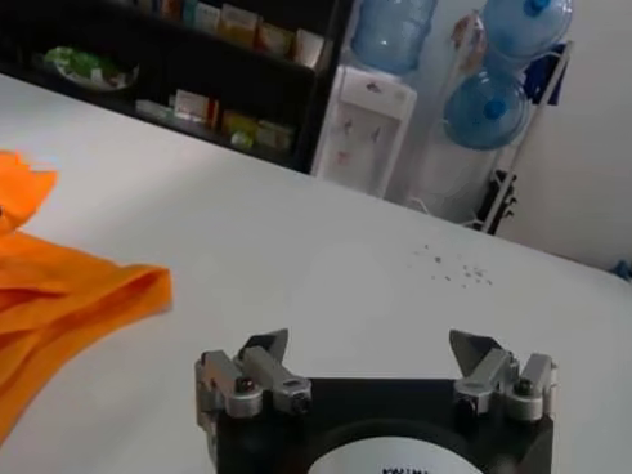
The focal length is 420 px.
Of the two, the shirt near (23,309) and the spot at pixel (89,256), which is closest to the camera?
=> the shirt near (23,309)
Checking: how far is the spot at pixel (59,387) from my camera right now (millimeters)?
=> 262 millimeters
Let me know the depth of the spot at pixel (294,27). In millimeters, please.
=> 1736 millimeters
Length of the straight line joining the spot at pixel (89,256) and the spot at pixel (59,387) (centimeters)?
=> 13.3 centimeters
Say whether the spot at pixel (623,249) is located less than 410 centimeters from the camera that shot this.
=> yes
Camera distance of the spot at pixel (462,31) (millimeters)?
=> 1407 millimeters
